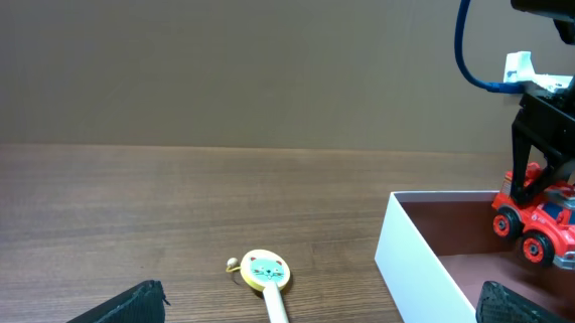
Question for the scene: gripper goes 25 centimeters ahead in its facing direction — is the cat-faced rattle still beyond it?
(A) No
(B) Yes
=> A
Give the along-axis distance from the fingertip plane to the red plastic toy truck.
(A) 8 centimeters
(B) 15 centimeters
=> B
Left or right: where is the cat-faced rattle relative to the jaws?
(A) right
(B) left
=> B
Give the horizontal offset in the image from the fingertips to the red plastic toy truck.
(A) 20 centimeters right
(B) 20 centimeters left
=> A
